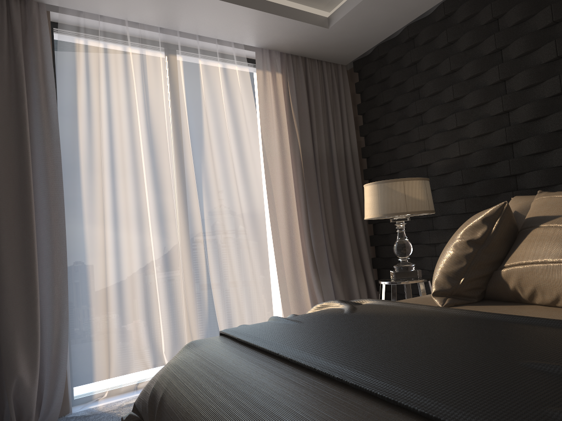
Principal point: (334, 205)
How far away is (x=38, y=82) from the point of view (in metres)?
2.87

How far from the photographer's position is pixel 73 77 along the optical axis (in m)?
3.04

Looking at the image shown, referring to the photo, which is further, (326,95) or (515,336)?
(326,95)

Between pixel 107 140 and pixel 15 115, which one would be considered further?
pixel 107 140

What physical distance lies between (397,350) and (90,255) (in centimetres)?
246

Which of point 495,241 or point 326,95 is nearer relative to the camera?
point 495,241

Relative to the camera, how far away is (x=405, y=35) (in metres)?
3.76

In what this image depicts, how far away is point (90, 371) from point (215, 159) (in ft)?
5.38

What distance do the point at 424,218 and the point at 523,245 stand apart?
200 centimetres

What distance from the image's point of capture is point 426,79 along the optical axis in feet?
11.9

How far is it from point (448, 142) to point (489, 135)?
36 cm

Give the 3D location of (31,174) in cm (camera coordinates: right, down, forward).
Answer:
(-172, -18, 275)

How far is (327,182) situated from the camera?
4.19 metres

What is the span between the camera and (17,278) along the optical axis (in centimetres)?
262

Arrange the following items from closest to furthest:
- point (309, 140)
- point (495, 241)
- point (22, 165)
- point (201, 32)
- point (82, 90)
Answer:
point (495, 241) → point (22, 165) → point (82, 90) → point (201, 32) → point (309, 140)

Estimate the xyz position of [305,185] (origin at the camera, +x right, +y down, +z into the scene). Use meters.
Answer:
(-0.24, -0.17, 4.08)

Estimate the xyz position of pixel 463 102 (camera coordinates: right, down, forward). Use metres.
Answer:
(0.89, -0.71, 3.32)

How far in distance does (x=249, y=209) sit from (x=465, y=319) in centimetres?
259

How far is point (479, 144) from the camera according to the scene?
3212 millimetres

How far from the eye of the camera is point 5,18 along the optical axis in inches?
111

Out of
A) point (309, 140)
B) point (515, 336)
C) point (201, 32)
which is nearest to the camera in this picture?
point (515, 336)

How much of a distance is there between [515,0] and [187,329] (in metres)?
2.98

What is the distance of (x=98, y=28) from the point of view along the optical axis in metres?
3.17
